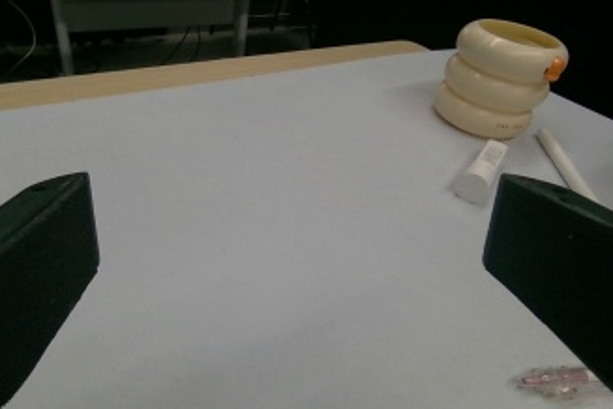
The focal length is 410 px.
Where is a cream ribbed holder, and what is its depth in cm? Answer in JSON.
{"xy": [505, 64], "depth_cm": 38.3}
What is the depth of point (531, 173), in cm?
39.3
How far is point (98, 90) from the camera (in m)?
0.446
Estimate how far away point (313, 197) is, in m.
0.322
